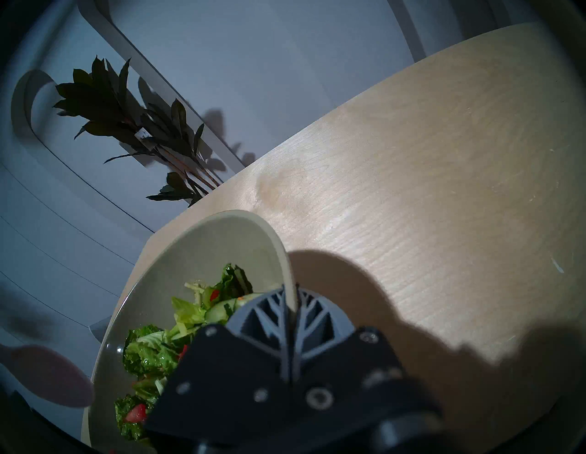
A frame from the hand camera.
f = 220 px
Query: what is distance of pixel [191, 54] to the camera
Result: It's about 128.9 centimeters away.
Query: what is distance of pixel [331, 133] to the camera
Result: It's about 38.0 centimeters away.
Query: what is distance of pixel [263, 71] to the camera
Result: It's about 138.0 centimeters away.
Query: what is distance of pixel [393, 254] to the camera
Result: It's about 18.5 centimeters away.
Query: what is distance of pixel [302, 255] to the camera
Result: It's about 24.7 centimeters away.
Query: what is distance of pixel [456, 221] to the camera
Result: It's about 16.8 centimeters away.
